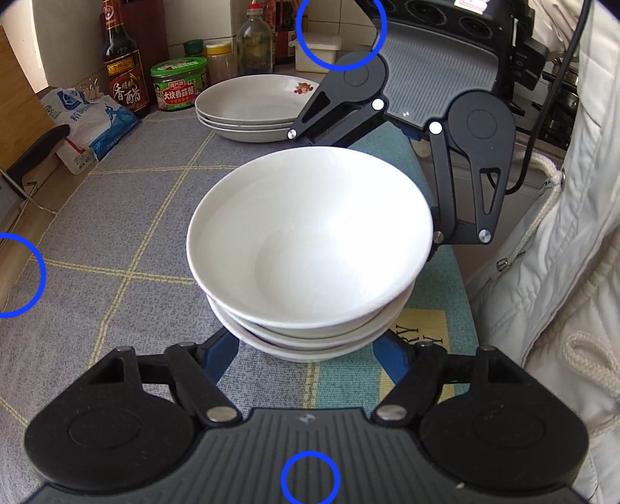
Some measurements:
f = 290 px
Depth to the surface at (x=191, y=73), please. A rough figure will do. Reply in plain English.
0.38m or so.

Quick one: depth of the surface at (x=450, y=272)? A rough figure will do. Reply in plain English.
Roughly 0.22m.

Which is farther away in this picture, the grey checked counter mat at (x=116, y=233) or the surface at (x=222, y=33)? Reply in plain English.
That's the surface at (x=222, y=33).

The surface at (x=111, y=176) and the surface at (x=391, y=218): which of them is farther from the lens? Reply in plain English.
The surface at (x=111, y=176) is more distant.

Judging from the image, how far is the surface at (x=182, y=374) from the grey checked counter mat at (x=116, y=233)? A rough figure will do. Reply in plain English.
They're about 0.22m apart.

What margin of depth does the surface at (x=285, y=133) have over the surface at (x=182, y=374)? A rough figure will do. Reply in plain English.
About 0.23m further away.

